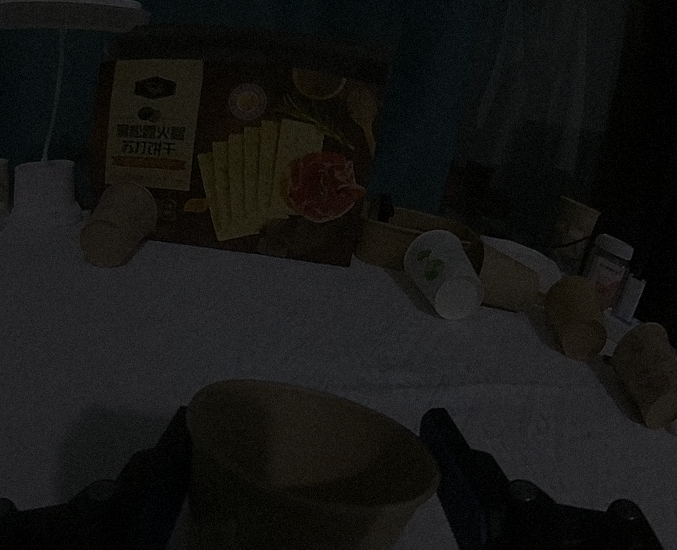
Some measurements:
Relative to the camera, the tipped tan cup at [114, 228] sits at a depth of 12.9 inches.
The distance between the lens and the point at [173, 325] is 11.1 inches.
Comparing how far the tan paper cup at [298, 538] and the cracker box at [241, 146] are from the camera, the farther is the cracker box.
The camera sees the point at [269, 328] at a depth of 12.1 inches.
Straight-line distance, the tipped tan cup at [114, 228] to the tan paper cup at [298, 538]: 13.7 inches.
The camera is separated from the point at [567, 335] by 13.9 inches.
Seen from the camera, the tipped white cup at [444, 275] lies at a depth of 14.6 inches.
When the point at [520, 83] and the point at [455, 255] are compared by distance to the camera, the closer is the point at [455, 255].
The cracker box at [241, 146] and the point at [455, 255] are 10.0 inches apart.
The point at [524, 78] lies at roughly 43.6 inches from the camera.
